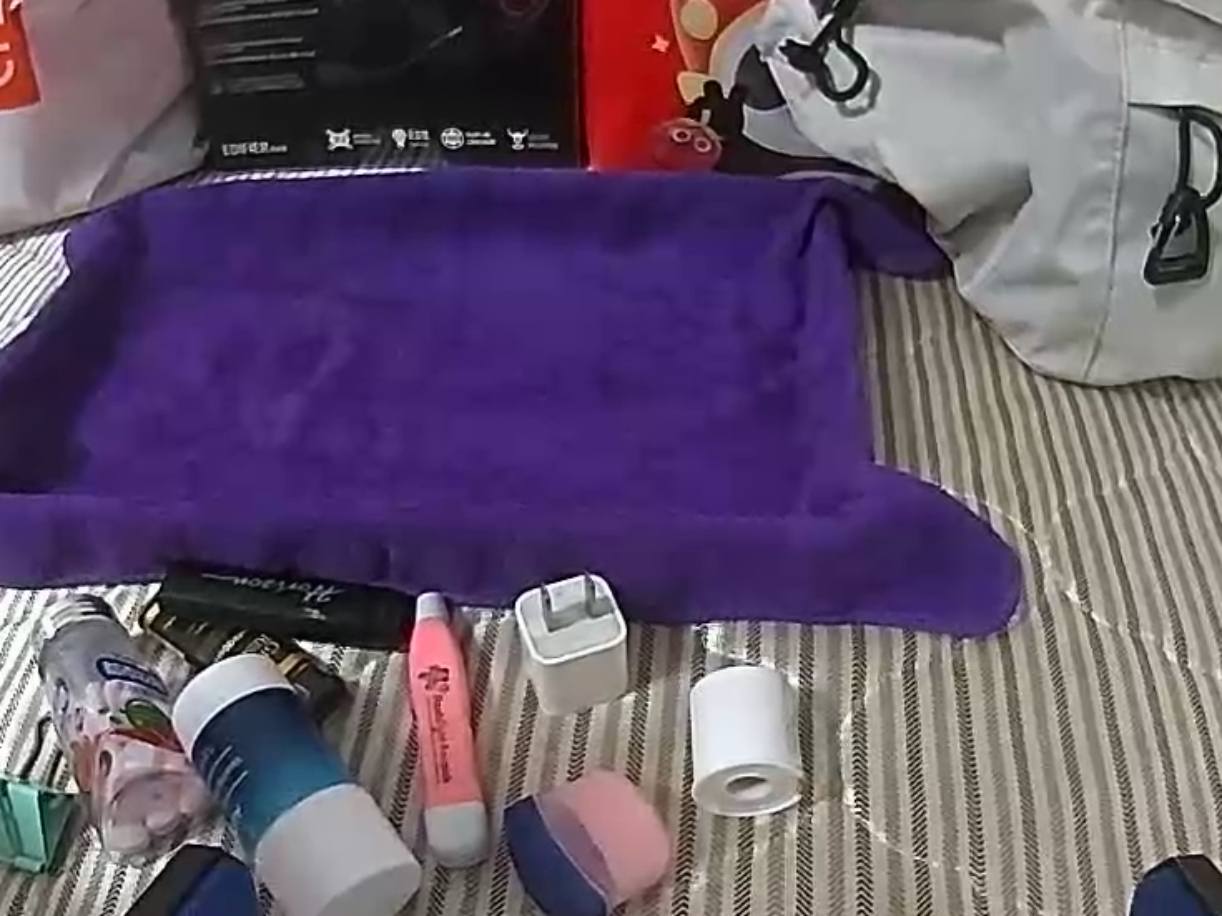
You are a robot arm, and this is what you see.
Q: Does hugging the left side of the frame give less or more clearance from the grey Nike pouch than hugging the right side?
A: more
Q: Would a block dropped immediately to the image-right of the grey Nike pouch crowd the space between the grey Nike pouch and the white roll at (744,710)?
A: no
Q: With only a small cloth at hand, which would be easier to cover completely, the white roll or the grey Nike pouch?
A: the white roll
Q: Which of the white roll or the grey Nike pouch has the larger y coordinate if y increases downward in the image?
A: the white roll
